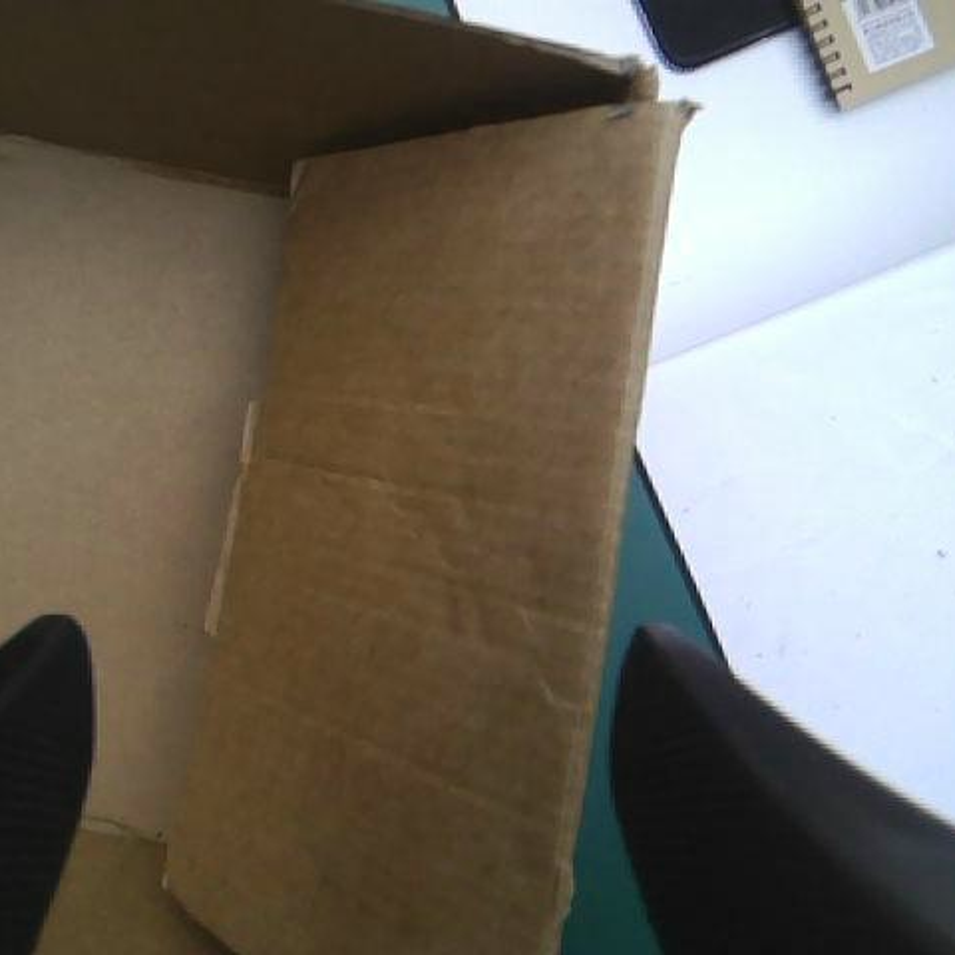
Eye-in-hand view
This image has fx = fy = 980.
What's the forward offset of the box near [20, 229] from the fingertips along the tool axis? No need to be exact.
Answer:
Approx. 17cm.
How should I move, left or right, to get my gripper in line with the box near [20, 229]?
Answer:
Should be left.
